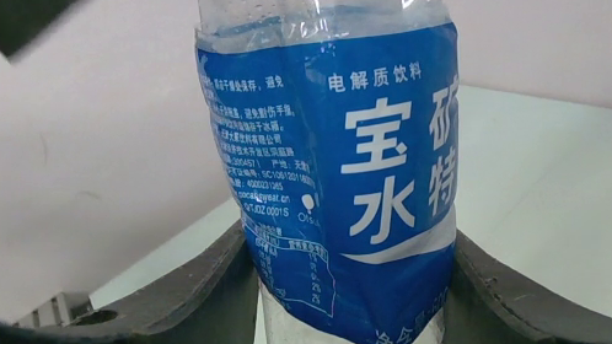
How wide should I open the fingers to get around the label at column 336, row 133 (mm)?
47 mm

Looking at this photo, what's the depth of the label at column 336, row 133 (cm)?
8.5 cm

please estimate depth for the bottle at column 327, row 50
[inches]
3.2 in

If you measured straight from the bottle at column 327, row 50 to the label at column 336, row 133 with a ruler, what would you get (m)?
0.014 m

